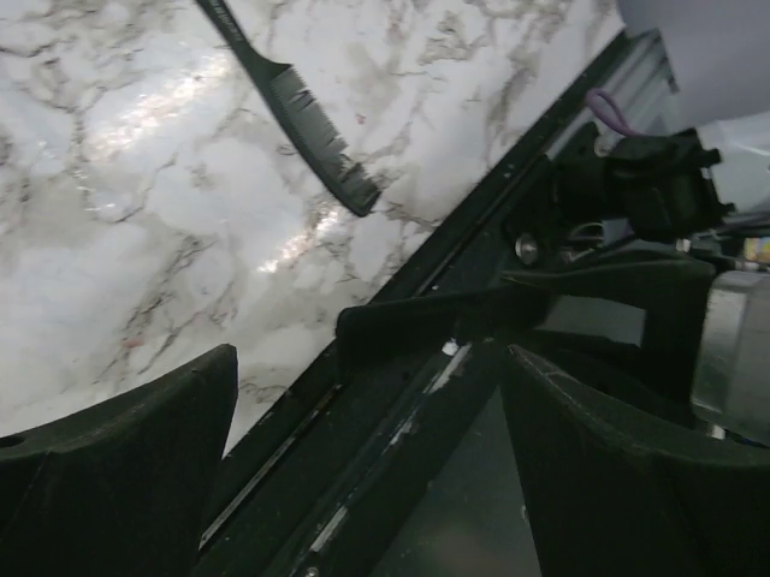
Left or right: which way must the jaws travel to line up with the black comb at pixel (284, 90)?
left
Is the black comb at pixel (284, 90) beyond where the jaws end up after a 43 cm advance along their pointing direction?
no
